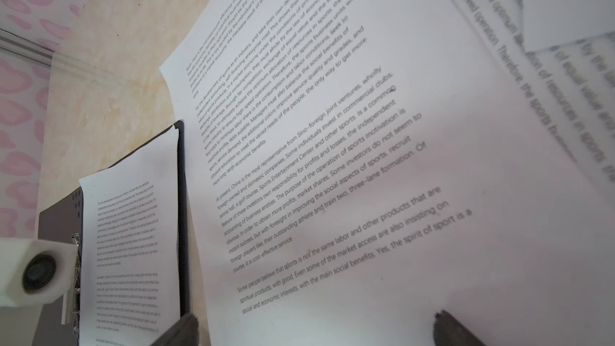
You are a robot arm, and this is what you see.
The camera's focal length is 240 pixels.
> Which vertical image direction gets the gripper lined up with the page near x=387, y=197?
up
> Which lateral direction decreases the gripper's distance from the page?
right
